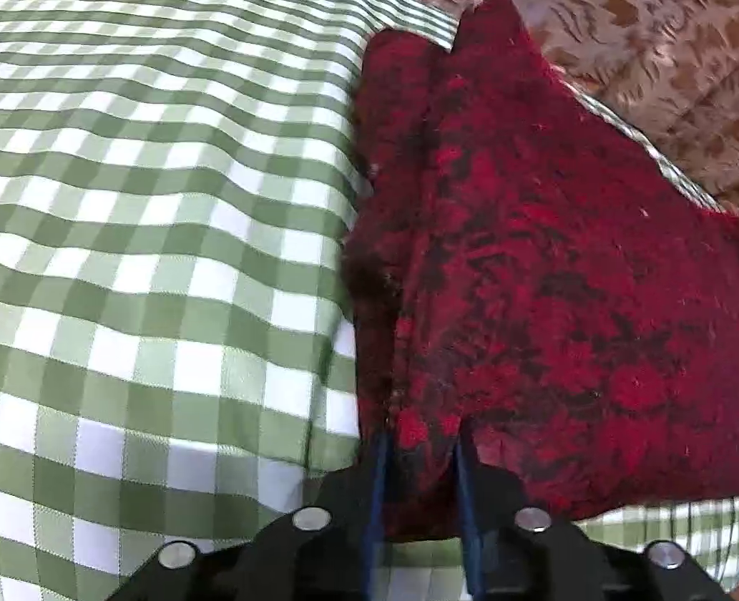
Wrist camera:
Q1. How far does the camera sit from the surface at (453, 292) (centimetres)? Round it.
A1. 12cm

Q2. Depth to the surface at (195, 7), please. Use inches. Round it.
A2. 9in

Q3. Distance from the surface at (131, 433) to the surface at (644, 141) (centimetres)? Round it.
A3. 65cm

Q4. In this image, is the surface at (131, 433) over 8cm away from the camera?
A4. Yes

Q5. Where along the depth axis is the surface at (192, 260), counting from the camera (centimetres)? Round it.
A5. 14cm

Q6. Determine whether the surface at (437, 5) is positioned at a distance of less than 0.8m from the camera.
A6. Yes

